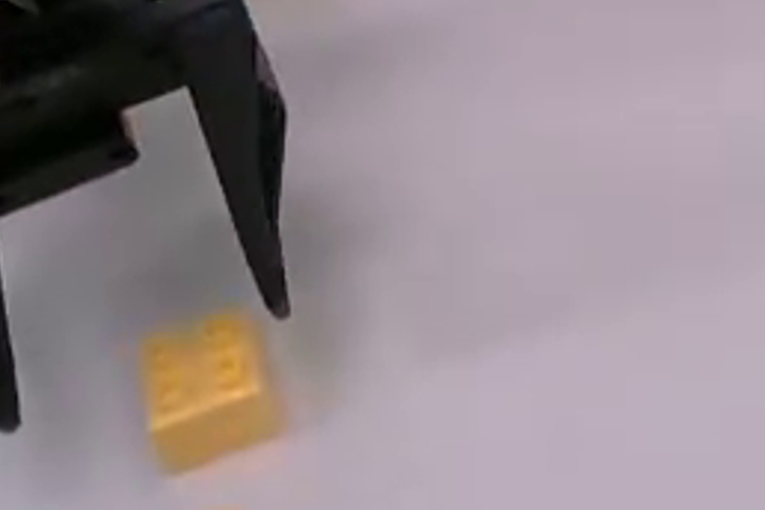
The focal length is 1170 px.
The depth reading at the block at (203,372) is 31.8 centimeters.
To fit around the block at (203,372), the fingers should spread 3.4 centimeters.
